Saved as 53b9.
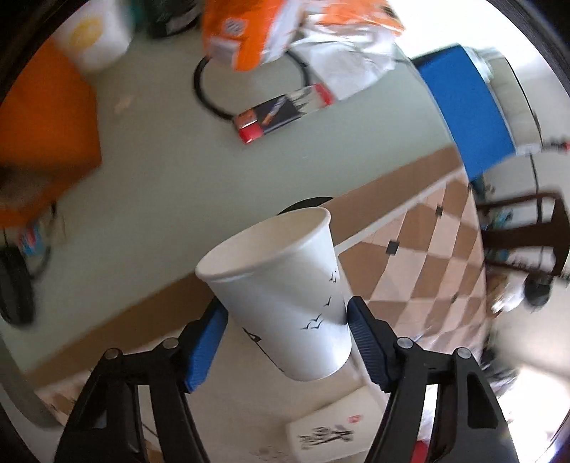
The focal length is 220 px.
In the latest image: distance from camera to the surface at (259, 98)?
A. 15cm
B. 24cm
A
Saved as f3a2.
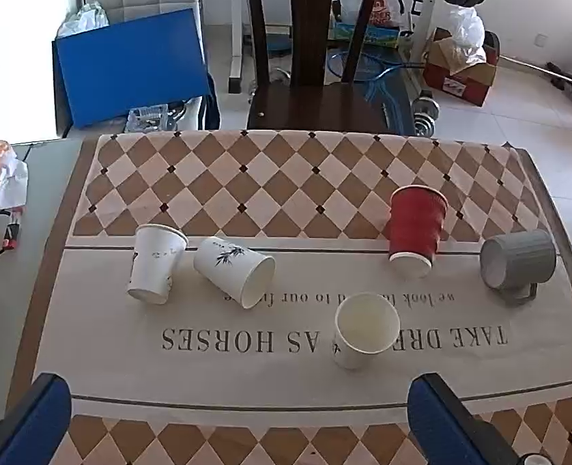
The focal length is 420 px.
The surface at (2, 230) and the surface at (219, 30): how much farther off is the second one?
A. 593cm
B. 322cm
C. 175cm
C
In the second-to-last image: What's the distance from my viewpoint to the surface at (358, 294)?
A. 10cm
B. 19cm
B
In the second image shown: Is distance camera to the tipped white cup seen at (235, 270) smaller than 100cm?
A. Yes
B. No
A
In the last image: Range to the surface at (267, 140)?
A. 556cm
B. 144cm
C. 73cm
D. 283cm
C
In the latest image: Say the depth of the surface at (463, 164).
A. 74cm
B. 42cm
A
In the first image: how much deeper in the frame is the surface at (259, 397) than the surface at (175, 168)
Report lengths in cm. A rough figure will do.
3cm
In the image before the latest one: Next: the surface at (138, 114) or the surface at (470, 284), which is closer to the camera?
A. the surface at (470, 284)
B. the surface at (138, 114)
B
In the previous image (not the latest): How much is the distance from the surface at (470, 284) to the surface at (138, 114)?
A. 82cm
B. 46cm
B
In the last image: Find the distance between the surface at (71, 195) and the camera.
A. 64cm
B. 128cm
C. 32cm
A
